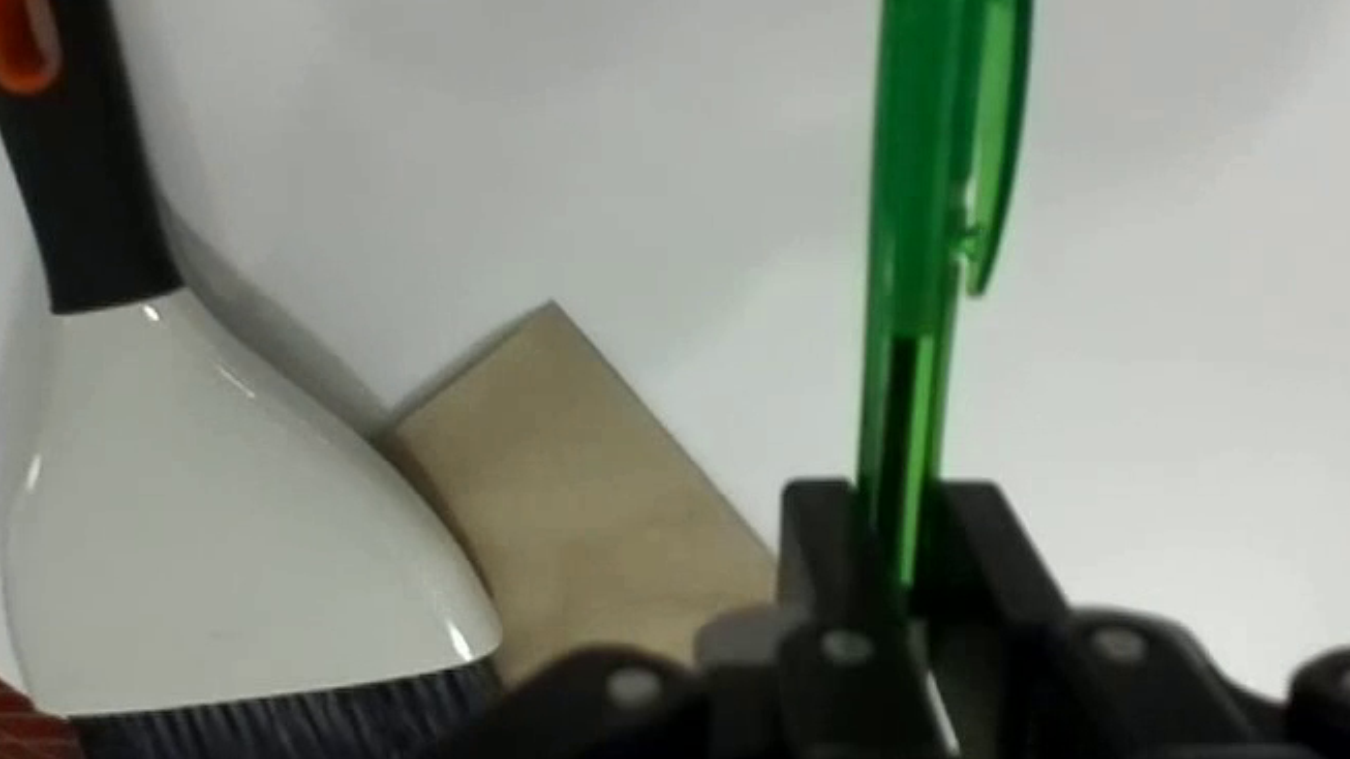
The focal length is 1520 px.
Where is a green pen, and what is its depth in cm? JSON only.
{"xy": [956, 11], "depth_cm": 14.3}
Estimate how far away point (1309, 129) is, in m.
0.373
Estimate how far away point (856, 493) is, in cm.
16.2
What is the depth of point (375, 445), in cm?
42.6
